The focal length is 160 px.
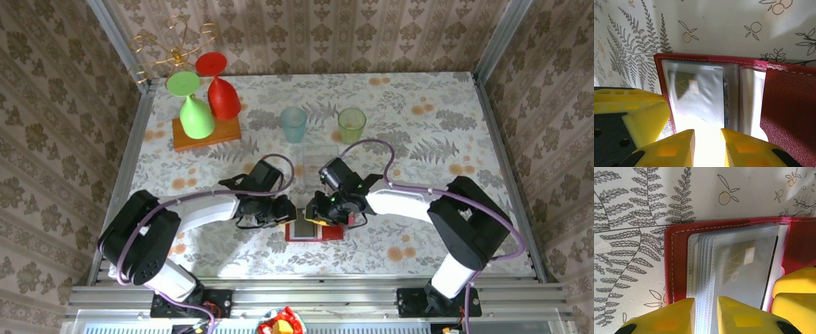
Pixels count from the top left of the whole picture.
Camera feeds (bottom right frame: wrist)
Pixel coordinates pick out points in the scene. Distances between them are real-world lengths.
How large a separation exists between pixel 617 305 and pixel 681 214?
0.06m

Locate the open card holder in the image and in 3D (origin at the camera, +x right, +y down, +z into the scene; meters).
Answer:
(677,261), at (-0.015, 0.006, 0.087)

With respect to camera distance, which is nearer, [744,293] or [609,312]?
[609,312]

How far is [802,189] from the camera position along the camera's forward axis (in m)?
0.13

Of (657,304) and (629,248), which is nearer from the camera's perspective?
(629,248)

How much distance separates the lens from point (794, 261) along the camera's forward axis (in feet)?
0.49

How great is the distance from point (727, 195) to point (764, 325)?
0.07 metres

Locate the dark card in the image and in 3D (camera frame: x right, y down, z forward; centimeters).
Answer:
(744,266), at (2.5, 1.0, 10.6)

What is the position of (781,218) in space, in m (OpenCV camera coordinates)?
(0.058, -0.024, 0.124)

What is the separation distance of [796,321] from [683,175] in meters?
0.10

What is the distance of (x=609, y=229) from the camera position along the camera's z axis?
2.73 inches

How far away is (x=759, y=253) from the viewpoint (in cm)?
11.2

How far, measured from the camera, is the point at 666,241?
3.19 inches

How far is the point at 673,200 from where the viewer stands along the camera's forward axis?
0.08 meters

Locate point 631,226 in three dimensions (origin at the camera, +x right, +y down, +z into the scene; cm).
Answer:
(-3.4, -1.1, 7.3)

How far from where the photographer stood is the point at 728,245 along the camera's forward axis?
0.09 m

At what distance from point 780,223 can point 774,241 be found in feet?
0.05

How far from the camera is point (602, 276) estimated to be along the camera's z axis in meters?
0.07

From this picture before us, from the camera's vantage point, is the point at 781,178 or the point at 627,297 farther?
the point at 781,178
